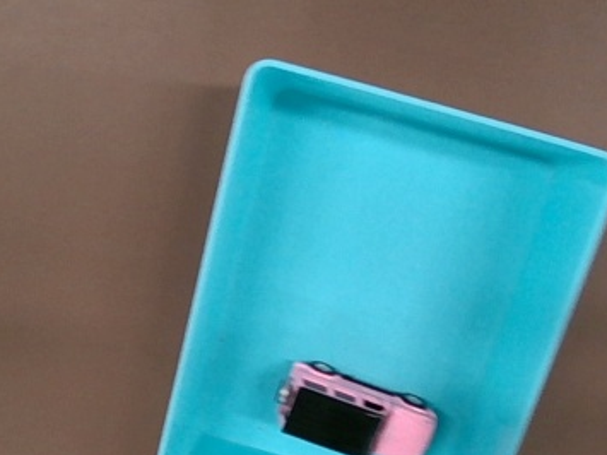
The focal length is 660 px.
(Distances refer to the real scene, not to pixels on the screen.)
Q1. How far do you reckon pixel 281,286 is from pixel 86,360?
A1. 7.0 in

Q2. Distance of pixel 503,269 from the lens?
A2. 20.0 in

Q3. Is pixel 282,135 in excess of 45 in from the lens?
A3. no

Q4. depth of pixel 129,279
A4. 21.0 in

Q5. Any idea how far pixel 282,135 is from pixel 368,351?
A5. 7.2 in

Q6. Please compute the straight-line distance between pixel 226,431 and pixel 503,269.
A6. 10.4 in

